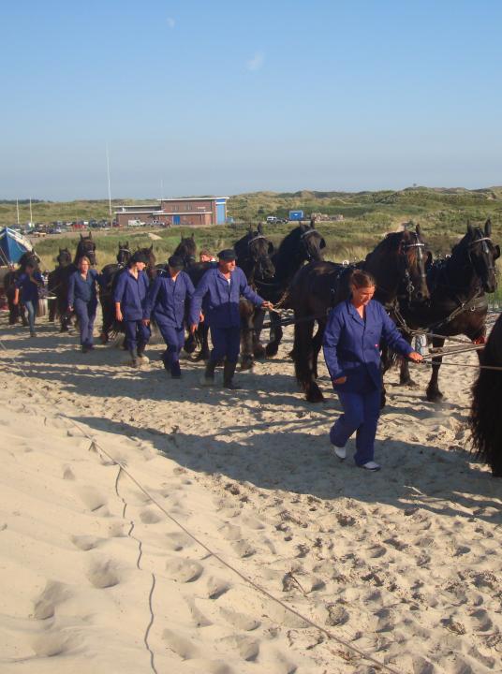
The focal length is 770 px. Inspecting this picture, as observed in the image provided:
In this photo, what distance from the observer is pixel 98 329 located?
1814 cm

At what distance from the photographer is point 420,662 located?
382cm

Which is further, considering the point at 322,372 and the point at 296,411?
the point at 322,372

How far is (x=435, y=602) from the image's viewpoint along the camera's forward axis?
451 centimetres

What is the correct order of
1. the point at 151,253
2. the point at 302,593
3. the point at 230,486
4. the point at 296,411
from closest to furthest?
the point at 302,593
the point at 230,486
the point at 296,411
the point at 151,253

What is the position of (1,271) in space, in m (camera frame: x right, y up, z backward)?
(-7.08, 1.85, -21.94)

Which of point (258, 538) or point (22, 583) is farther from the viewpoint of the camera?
point (258, 538)

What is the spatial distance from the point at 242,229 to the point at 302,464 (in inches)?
2090

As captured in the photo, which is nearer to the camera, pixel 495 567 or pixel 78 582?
pixel 78 582

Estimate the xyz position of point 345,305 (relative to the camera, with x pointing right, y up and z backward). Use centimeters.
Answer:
(83, 28, -680)

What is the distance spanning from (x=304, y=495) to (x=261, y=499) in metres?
0.37

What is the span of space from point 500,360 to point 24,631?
13.9 ft

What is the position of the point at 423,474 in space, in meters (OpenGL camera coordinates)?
(1.52, -1.21, -6.81)

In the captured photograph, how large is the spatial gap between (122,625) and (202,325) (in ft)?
31.9

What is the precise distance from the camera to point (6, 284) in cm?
1994

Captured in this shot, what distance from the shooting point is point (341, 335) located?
6801 mm

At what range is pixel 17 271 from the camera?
1911 centimetres

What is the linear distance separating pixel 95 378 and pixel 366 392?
611 cm

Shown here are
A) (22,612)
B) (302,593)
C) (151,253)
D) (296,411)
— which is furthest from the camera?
(151,253)

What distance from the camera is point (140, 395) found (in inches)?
416

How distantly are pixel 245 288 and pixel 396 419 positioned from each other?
10.0ft

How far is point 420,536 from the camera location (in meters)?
5.47

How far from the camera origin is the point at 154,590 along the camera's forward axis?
4039 millimetres
